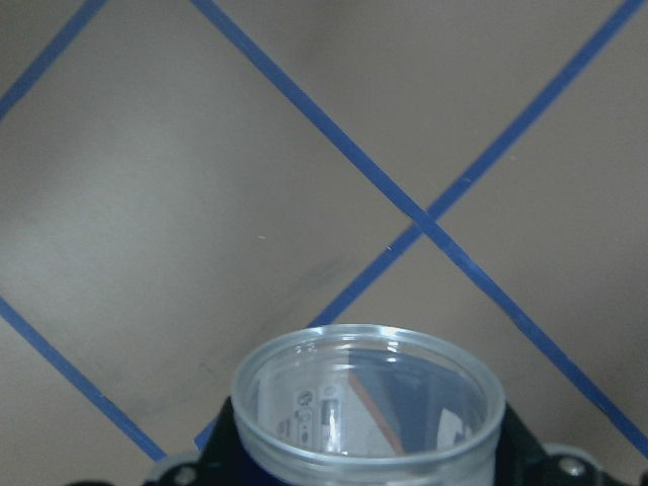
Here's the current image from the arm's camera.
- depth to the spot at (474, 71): 294 mm
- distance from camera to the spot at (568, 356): 308 mm
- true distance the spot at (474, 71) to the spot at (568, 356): 194 mm
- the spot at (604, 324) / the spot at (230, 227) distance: 252 mm
